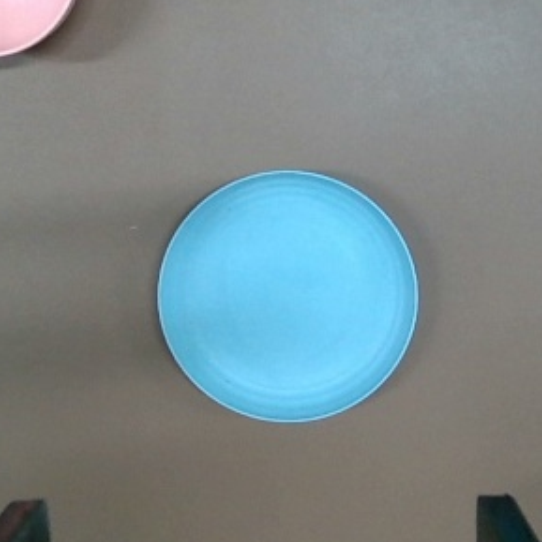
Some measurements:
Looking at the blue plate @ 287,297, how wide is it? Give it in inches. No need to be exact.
8
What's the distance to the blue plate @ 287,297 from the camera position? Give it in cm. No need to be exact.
58
